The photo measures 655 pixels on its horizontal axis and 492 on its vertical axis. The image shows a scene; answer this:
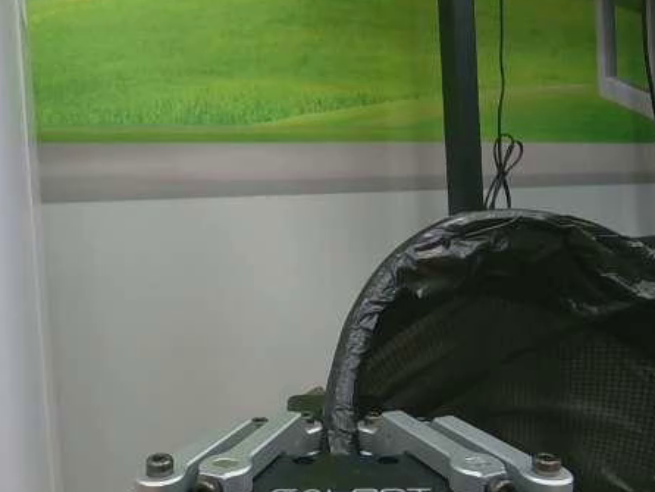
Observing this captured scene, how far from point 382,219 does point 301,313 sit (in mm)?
218

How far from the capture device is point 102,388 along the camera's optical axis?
0.83m

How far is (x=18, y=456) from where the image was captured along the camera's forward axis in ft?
1.11

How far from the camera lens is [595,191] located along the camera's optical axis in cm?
119.8

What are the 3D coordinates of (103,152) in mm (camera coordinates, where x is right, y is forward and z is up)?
(-330, 843, 138)

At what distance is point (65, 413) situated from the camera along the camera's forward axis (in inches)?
31.92

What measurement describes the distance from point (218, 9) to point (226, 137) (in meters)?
0.20

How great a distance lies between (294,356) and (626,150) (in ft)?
2.71

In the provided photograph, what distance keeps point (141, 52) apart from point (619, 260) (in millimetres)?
787

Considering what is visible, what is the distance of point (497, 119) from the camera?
3.637 feet

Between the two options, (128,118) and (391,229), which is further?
(391,229)

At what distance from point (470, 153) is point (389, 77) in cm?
22.0

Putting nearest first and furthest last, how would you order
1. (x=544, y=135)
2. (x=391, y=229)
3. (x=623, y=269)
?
(x=623, y=269) → (x=391, y=229) → (x=544, y=135)

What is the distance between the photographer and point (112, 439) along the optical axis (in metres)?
0.84

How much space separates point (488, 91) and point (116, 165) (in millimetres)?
684

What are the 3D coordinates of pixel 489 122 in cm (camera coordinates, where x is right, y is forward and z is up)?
(30.3, 110.2, 23.0)

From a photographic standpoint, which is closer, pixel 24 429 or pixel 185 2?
pixel 24 429

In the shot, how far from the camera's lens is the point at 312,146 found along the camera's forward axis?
96.7 centimetres

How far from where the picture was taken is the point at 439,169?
105.9 centimetres

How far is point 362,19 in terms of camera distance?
100.8 centimetres

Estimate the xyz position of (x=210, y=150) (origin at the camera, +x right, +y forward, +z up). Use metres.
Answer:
(-0.183, 0.903, 0.148)

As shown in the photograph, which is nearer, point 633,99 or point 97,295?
point 97,295

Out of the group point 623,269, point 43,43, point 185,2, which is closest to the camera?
point 623,269
